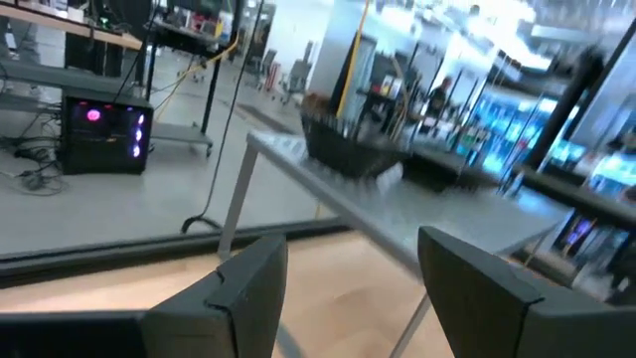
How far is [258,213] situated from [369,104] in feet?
10.056

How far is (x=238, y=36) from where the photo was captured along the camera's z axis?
2.423 m

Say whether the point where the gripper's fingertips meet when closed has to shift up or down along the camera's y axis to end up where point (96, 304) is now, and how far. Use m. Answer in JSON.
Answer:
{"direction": "down", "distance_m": 0.082}

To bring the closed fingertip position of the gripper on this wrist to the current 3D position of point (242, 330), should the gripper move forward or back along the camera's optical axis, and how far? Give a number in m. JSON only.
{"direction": "back", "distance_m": 0.045}

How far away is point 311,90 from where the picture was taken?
5.409 metres

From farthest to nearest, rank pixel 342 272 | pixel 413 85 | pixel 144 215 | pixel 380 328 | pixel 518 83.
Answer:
pixel 413 85 > pixel 518 83 > pixel 144 215 > pixel 342 272 > pixel 380 328

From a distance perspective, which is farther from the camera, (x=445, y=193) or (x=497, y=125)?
(x=497, y=125)

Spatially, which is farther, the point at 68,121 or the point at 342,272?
the point at 68,121

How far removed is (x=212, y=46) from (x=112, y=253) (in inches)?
97.27

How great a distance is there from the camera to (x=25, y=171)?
1.769 meters

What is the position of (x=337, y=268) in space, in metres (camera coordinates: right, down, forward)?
(0.022, 0.112, 0.416)

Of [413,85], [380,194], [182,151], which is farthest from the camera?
[413,85]

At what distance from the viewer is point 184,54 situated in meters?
2.507

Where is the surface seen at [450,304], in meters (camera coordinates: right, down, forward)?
(0.034, 0.032, 0.084)

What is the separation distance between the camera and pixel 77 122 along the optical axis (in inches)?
72.76

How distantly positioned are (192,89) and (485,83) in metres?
3.850

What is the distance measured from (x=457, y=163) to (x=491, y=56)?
15.298 feet

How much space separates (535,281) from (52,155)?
2.517 meters

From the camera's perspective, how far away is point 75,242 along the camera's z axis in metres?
1.419

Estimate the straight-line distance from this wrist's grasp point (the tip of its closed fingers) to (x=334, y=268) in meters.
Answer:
0.320

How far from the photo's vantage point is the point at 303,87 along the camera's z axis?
532.3 centimetres

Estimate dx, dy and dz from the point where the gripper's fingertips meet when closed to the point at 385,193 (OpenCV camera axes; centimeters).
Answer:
(4.5, -1.0, 16.7)

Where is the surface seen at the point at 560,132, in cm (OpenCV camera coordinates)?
(74.2, -15.4, 98.3)

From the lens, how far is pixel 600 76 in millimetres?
843

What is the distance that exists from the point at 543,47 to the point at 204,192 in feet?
13.736

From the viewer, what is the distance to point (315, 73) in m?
5.333

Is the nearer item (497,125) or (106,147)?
(106,147)
